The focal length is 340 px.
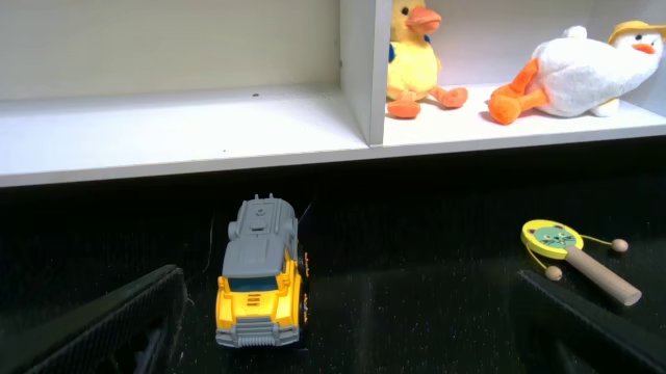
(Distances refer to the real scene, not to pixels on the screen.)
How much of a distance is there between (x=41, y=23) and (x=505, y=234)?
56.5cm

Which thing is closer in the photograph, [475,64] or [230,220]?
[230,220]

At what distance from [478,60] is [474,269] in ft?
0.93

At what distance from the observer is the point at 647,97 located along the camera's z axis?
347mm

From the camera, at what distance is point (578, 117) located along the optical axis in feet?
1.09

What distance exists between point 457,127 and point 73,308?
0.38 m

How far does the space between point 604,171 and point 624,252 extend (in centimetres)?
17.4

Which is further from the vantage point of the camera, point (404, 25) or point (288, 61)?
point (288, 61)

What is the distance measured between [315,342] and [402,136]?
0.637 ft

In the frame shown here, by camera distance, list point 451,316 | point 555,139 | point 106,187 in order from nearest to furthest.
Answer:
1. point 451,316
2. point 555,139
3. point 106,187

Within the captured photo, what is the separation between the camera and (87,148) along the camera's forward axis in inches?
12.07

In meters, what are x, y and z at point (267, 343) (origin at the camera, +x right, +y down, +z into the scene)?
(-0.037, 0.101, 0.218)

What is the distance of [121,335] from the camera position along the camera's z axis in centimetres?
7.3

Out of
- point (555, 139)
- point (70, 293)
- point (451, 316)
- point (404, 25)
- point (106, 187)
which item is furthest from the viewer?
point (106, 187)

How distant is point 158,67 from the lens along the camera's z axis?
42.6cm

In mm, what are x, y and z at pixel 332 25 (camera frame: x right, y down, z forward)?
(9, -205, 422)

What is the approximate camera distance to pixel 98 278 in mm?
300

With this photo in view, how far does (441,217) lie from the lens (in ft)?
1.20

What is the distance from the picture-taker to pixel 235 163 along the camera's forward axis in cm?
29.6

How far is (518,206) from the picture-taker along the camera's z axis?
0.38 m

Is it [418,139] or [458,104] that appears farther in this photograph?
[458,104]

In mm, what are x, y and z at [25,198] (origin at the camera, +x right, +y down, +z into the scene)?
(-363, 13, 404)

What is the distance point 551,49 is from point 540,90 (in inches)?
1.56
